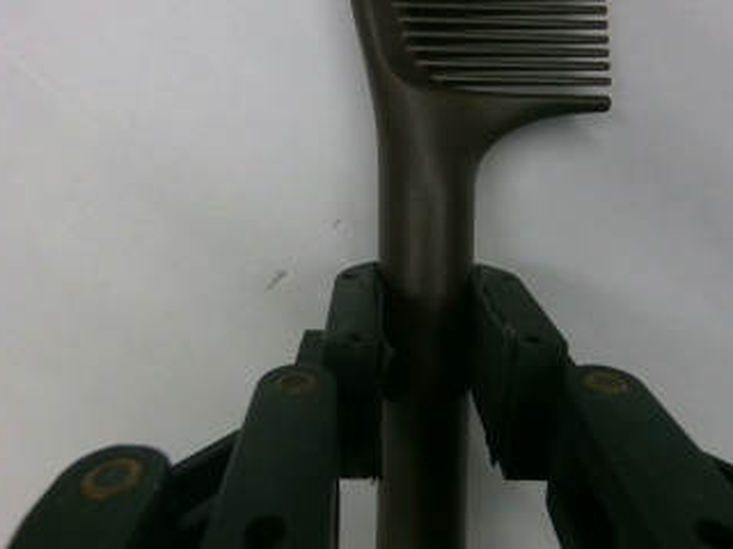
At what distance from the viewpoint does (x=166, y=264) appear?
0.386ft

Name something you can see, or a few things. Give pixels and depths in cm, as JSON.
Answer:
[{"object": "dark comb", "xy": [436, 138], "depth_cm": 7.7}]

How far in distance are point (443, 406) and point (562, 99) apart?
0.055 metres

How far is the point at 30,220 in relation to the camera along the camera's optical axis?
119 millimetres

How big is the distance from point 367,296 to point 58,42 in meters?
0.094

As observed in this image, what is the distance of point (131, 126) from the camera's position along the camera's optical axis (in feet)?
0.371

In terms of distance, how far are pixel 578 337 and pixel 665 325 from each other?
1.9cm

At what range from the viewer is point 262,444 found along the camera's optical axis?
0.173 feet

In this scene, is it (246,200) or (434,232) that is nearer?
(434,232)

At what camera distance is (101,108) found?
0.113 m

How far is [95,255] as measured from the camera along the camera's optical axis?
0.119 meters

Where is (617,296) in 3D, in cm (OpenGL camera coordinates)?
(5.5, -0.5, -10.7)

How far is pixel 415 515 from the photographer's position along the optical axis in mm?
84

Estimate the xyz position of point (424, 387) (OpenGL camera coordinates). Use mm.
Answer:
(10, -19, -82)

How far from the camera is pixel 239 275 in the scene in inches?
4.57

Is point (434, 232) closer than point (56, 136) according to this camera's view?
Yes

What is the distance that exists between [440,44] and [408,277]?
38 mm
